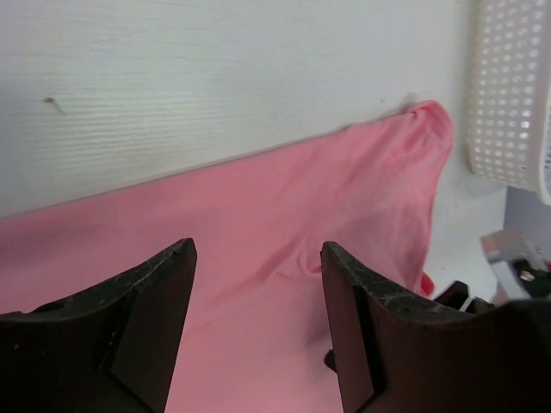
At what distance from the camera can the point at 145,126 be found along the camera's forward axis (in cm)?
19.4

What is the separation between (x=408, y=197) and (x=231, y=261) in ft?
0.735

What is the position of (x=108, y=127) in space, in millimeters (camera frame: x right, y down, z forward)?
(-87, -45, 183)

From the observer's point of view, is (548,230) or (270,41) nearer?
(270,41)

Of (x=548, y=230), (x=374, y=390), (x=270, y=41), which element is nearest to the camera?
(x=374, y=390)

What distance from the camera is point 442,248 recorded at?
0.440 meters

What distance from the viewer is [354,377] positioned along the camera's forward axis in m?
0.091

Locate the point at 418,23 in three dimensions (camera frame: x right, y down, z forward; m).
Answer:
(0.147, -0.182, 0.328)

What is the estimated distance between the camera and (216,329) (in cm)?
24.7

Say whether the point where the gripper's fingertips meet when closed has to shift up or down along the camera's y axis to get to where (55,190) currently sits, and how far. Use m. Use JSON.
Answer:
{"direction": "up", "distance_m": 0.027}

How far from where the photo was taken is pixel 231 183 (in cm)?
23.4

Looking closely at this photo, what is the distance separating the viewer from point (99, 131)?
0.180 m

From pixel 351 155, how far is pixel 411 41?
134 mm

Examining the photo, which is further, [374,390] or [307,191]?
[307,191]

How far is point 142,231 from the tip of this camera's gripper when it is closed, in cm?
8.9

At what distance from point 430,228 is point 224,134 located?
0.960 feet

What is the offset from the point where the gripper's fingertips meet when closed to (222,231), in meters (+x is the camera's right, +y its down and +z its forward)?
(-0.027, -0.002, 0.087)

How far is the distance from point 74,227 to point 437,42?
37.9 centimetres

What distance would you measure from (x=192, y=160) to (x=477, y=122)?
0.362 m

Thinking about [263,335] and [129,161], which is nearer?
[129,161]

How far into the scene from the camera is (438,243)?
0.429m

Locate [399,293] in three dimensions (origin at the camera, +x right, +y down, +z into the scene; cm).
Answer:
(3.4, 2.2, 8.7)

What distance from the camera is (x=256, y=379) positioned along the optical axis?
0.917 ft

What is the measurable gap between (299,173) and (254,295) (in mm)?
102

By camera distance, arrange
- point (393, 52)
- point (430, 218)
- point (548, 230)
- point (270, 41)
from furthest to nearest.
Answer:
point (548, 230) > point (430, 218) > point (393, 52) > point (270, 41)

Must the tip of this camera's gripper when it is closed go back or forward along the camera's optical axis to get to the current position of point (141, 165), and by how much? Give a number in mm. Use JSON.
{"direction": "forward", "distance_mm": 47}

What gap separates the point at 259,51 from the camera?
0.229 meters
